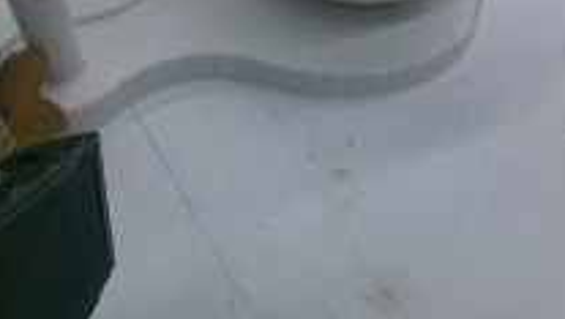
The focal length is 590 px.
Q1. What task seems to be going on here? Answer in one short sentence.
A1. No clear task can be seen, as nothing is plainly being held or moved.

Q2. Depth ordering question: the point at (468, 53) in front of the point at (206, 301) relative to the camera?
A2. No

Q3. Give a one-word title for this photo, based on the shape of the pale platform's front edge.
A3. Wavy

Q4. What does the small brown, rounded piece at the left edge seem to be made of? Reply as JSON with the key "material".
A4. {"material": "wood"}

Q5. Looking at this photo, what's the depth of the spot at pixel (6, 91) in mm?
A5. 232 millimeters

Q6. what is distance between the point at (206, 205) and the spot at pixel (6, 91)
(in mm)
A6. 87 millimeters

